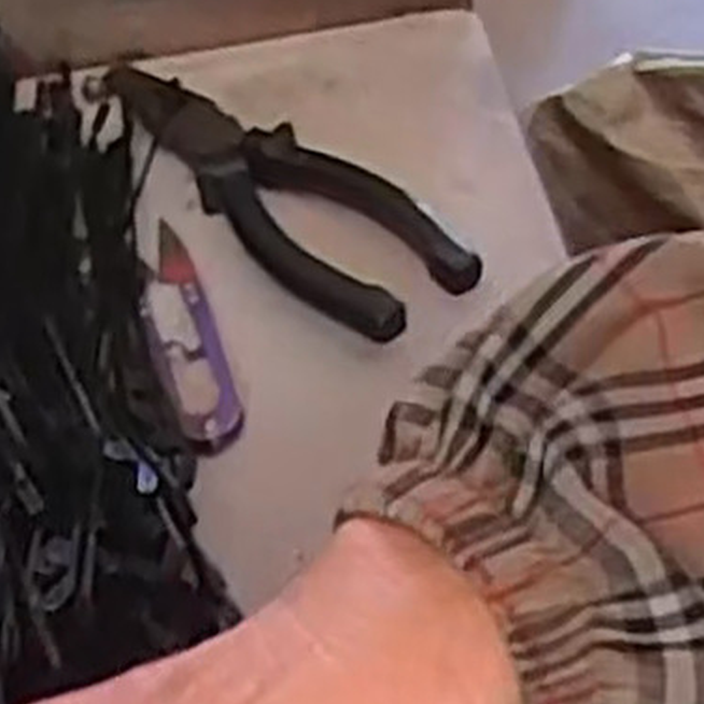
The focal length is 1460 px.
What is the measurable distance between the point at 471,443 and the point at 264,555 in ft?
0.38

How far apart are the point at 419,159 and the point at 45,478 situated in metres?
0.19

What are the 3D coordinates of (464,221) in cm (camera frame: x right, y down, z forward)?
(3.6, -4.2, 47.8)

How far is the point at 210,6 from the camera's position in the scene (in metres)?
0.55

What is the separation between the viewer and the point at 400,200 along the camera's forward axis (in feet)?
1.53

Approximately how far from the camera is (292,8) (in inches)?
21.72

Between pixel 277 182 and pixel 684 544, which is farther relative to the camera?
pixel 277 182

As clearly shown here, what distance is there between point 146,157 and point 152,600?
20.6 cm

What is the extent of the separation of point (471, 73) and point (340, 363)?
156mm

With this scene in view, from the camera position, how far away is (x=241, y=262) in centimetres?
46.3

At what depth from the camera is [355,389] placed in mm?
426

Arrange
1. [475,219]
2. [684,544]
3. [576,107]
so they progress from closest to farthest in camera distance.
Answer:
[684,544] → [475,219] → [576,107]

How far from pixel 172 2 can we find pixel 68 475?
0.781 feet

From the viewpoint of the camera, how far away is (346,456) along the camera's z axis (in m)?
0.41

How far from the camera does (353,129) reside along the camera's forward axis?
507 millimetres

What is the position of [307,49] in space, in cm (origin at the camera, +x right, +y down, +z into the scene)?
(-1.7, -11.2, 54.6)

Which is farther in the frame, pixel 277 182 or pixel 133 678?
pixel 277 182

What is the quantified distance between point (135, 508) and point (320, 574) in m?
0.10

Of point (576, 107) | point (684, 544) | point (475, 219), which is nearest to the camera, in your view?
point (684, 544)

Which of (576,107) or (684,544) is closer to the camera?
(684,544)

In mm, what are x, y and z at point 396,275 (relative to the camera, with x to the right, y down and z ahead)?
(14, -23, 447)

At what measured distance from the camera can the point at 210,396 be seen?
0.42 m

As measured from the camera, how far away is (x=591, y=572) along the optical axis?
0.872ft
